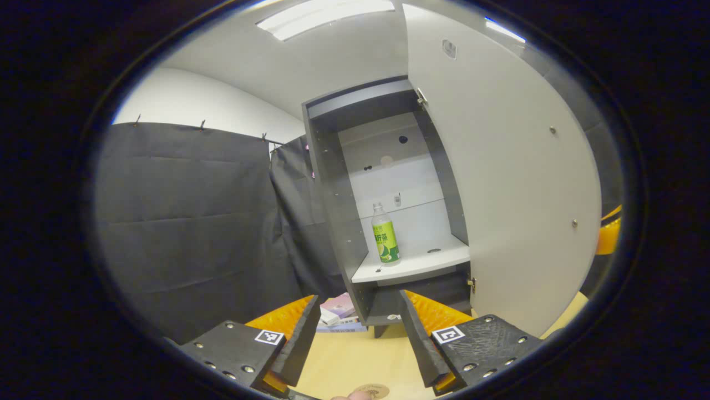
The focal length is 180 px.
Point to the cabinet, then give the depth in inches.
(383, 316), 21 inches
Guess how far point (203, 217) is from the lens. Answer in inches. No need to be exact.
30 inches.
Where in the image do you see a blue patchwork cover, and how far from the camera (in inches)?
No blue patchwork cover in this image.
